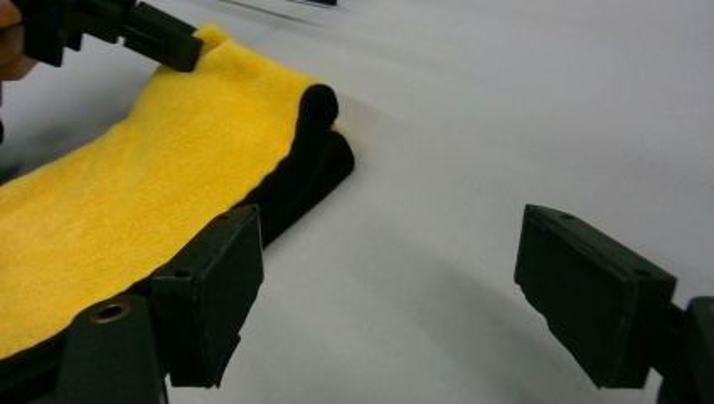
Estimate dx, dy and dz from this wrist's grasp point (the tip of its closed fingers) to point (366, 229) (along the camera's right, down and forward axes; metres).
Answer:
(-0.005, 0.006, 0.047)

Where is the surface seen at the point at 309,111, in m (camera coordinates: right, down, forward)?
(-0.025, -0.047, 0.193)

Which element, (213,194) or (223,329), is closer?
(223,329)

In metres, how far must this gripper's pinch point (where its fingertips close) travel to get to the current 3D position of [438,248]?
0.043

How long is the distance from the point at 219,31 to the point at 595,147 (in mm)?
220

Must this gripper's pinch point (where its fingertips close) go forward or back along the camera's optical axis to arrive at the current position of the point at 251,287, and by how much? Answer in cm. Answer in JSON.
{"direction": "back", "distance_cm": 2.4}

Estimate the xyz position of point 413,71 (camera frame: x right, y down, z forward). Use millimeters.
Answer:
(34, -77, 215)

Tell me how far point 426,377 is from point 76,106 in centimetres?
33.7

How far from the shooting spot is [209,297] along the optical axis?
0.067 meters

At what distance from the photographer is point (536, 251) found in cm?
8.7

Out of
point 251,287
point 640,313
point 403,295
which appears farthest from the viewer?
point 403,295

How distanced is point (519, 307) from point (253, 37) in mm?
272

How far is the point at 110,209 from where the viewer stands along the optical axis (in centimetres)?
20.0

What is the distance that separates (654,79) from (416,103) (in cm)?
11.0

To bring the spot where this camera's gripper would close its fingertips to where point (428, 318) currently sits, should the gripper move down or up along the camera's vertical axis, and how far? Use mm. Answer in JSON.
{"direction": "down", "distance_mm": 35}

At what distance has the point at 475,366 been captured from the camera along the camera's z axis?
118mm

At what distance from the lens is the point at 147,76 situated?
29.9 cm

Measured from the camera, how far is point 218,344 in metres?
0.069

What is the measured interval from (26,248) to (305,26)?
228 millimetres

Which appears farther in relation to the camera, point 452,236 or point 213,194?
point 213,194

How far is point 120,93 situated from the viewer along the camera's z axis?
29.2 cm

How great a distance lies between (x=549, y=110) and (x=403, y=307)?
11.8 centimetres

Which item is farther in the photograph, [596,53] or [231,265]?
[596,53]

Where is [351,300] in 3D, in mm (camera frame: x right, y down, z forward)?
(-2, 38, 142)

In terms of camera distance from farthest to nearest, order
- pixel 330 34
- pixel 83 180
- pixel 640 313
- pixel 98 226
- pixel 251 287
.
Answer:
1. pixel 330 34
2. pixel 83 180
3. pixel 98 226
4. pixel 251 287
5. pixel 640 313

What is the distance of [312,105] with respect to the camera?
0.193 meters

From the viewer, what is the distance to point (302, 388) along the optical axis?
12.6 cm
